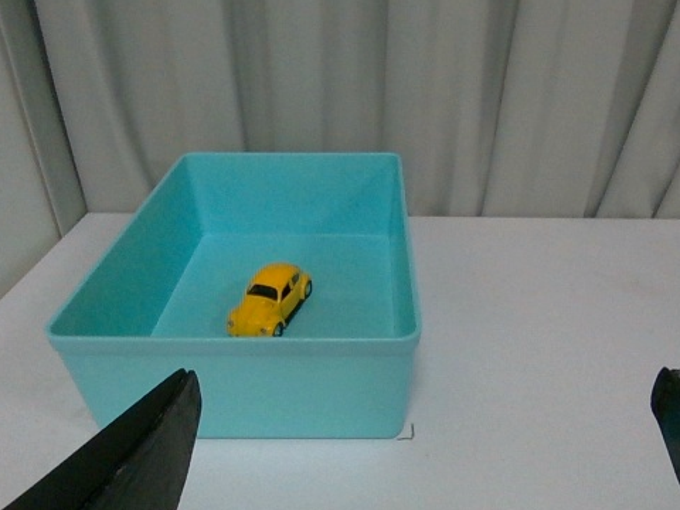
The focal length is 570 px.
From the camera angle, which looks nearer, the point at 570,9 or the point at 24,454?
the point at 24,454

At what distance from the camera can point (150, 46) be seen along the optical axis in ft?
1.942

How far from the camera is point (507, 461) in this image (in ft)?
1.297

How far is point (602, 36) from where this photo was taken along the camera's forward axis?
1.802ft

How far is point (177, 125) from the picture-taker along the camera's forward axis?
632 mm

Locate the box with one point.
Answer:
(234, 374)

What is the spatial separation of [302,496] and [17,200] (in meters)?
0.442

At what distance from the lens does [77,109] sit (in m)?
0.622

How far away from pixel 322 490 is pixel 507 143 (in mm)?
419

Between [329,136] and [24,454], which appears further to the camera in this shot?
[329,136]

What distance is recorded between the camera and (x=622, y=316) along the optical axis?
53.3cm

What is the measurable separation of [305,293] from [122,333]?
16.1 cm

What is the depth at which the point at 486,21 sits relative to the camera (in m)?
0.555

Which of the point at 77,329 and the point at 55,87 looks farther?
the point at 55,87

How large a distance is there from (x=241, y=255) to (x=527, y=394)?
1.092ft

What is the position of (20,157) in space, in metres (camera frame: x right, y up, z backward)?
(-0.331, 0.101, -0.599)

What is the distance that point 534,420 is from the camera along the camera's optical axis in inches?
16.78

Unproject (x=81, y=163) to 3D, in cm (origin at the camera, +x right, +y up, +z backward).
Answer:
(-29.5, 10.5, -66.0)
